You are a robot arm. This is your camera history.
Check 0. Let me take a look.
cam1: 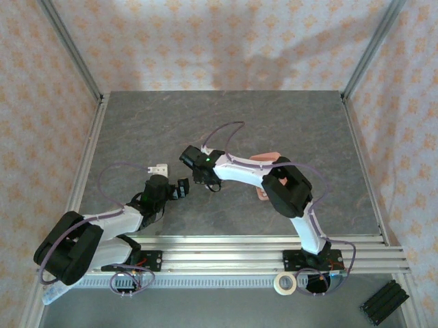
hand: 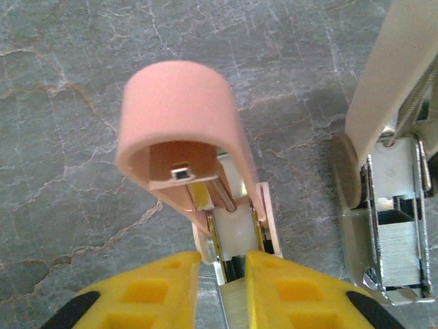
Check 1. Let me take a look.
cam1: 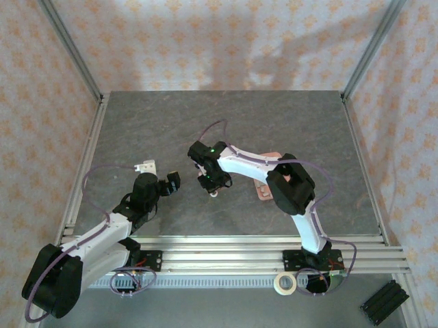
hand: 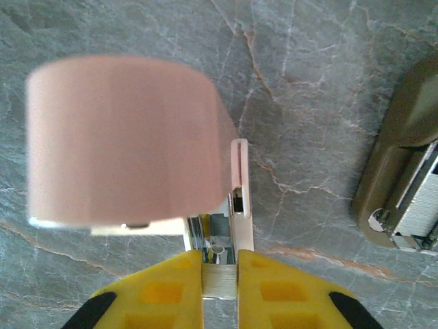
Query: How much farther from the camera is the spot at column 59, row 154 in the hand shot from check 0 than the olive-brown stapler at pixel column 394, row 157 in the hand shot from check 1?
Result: 37 millimetres.
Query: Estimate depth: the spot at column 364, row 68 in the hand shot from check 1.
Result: About 85 millimetres.
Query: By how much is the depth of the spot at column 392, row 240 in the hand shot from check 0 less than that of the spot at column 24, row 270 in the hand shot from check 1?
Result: 42 millimetres.
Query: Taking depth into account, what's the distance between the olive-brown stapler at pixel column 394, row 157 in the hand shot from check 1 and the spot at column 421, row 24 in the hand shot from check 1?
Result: About 40 millimetres.
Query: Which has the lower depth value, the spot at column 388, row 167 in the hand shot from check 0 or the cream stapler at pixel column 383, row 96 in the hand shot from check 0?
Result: The cream stapler at pixel column 383, row 96 in the hand shot from check 0.
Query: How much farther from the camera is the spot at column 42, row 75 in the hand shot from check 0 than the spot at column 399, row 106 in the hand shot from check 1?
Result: 37 millimetres.
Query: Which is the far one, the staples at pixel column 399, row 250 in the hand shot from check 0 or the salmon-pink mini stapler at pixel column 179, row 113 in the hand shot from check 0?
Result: The staples.
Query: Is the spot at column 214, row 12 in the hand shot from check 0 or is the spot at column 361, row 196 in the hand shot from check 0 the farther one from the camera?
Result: The spot at column 214, row 12 in the hand shot from check 0.
